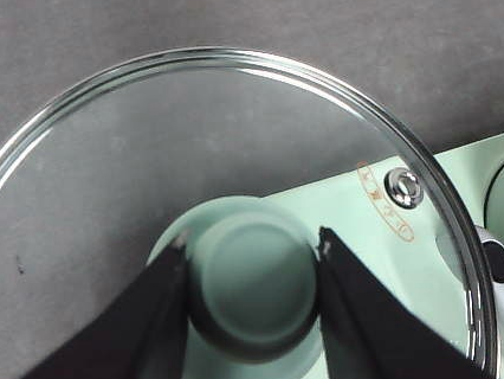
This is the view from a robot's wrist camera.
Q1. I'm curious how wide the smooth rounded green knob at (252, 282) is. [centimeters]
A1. Around 2.4 centimeters across.

